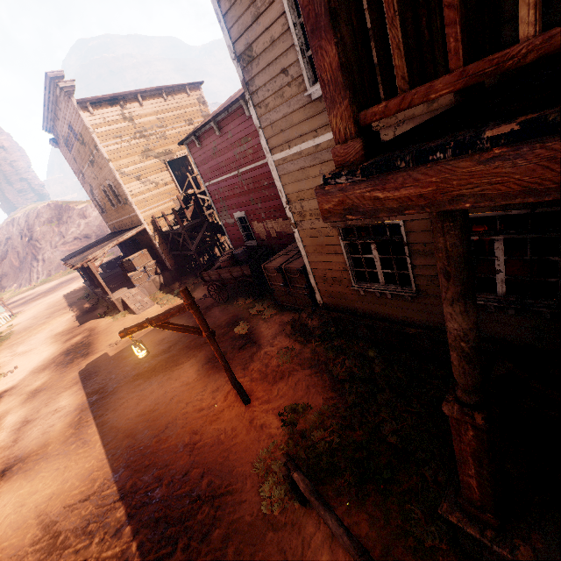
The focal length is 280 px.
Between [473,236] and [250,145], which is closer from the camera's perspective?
[473,236]

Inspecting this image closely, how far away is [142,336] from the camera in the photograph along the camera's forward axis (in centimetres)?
1308

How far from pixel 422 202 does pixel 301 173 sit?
4.95 metres

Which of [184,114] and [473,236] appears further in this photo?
[184,114]

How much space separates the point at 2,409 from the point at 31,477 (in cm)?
633

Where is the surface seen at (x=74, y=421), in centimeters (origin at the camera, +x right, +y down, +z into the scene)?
(-662, 453, 903)

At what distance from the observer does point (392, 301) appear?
5930 millimetres

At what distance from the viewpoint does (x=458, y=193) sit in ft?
3.60

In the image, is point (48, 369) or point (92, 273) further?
point (92, 273)

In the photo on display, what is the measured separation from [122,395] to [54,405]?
3.33m

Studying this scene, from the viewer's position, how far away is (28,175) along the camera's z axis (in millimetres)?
74188

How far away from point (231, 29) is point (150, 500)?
30.3ft

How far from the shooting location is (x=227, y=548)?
14.6 ft

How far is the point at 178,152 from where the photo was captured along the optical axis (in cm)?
1878

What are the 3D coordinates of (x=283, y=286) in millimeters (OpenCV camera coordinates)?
(110, 203, 10016)

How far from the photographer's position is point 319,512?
3.69m

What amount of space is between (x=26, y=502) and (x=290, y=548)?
6.92 meters

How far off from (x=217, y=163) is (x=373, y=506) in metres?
12.6

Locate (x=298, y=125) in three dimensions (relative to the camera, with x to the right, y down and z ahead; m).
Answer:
(0.34, -2.90, 5.26)

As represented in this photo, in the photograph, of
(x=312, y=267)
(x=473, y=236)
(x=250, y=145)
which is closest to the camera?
(x=473, y=236)

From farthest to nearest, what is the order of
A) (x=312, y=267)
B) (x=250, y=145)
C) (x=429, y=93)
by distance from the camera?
(x=250, y=145) > (x=312, y=267) > (x=429, y=93)

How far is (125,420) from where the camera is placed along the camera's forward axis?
8156 mm

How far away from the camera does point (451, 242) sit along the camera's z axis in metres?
1.75
